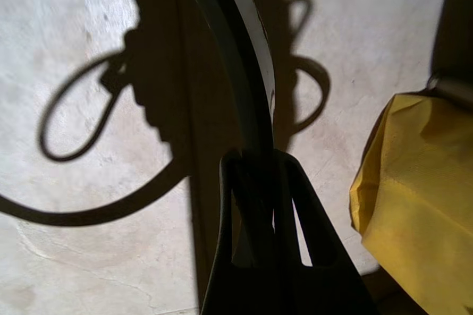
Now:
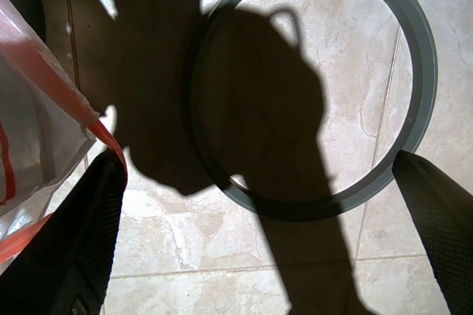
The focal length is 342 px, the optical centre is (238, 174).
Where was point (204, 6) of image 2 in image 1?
out of view
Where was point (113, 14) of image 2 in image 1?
out of view
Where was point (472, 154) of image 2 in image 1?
[326, 189]
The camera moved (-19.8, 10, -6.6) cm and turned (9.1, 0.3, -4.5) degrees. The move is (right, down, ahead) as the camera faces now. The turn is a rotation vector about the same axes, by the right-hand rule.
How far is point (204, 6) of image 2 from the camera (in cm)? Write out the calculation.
In image 1: out of view, so can't triangulate
Estimated depth ≈ 29.6 cm
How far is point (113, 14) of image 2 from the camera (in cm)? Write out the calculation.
In image 1: out of view, so can't triangulate
Estimated depth ≈ 28.5 cm
